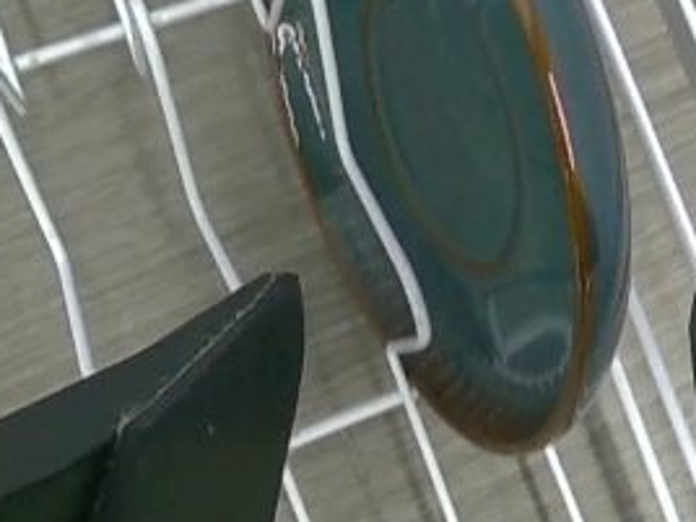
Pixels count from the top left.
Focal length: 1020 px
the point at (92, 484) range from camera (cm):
8.0
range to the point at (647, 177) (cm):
27.5
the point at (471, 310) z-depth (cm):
21.9
